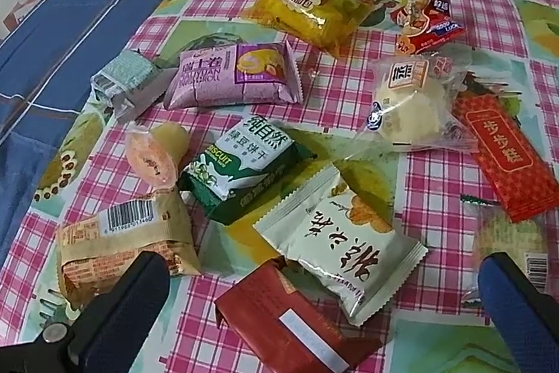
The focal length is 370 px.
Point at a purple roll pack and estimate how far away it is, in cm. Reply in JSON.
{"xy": [235, 75], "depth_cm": 26.2}
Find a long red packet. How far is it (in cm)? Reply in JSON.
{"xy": [508, 152], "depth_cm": 23.8}
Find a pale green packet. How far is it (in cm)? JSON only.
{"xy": [342, 247], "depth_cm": 20.1}
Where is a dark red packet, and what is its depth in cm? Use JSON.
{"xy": [295, 331], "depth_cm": 16.8}
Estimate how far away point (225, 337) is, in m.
0.189
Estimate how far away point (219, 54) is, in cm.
27.3
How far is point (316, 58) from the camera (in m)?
0.322
